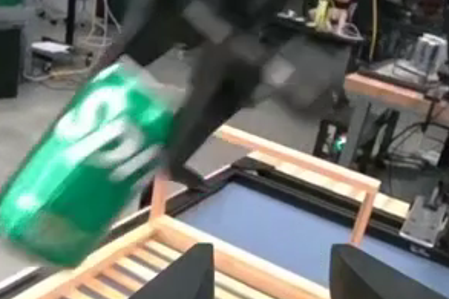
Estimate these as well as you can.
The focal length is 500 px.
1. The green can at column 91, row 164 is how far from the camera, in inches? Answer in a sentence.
From the viewpoint of this photo, the green can at column 91, row 164 is 10.4 inches away.
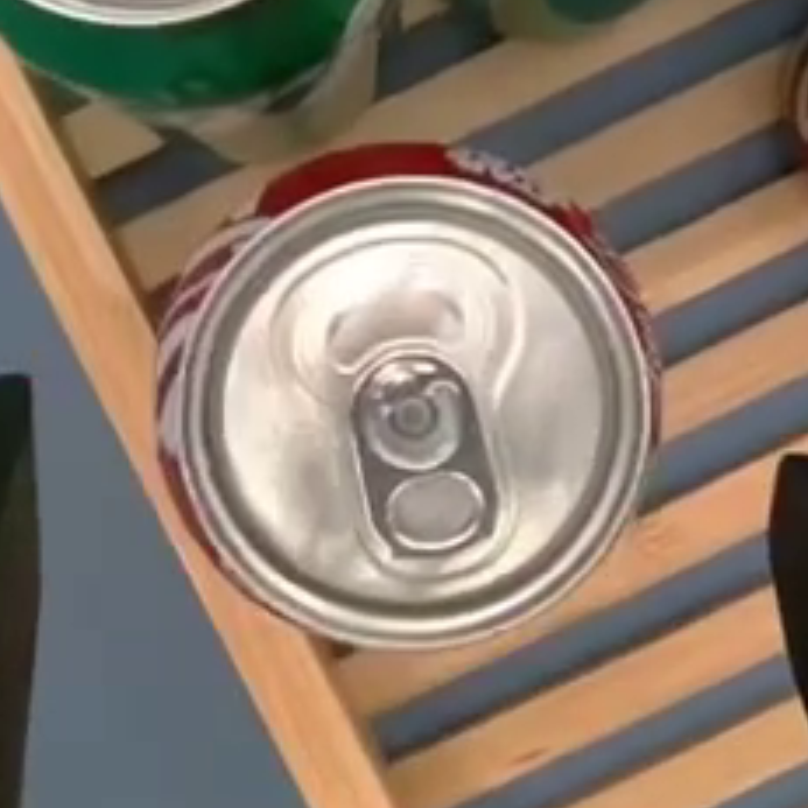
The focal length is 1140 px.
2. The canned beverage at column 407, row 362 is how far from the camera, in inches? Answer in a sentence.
From the viewpoint of this photo, the canned beverage at column 407, row 362 is 4.8 inches away.
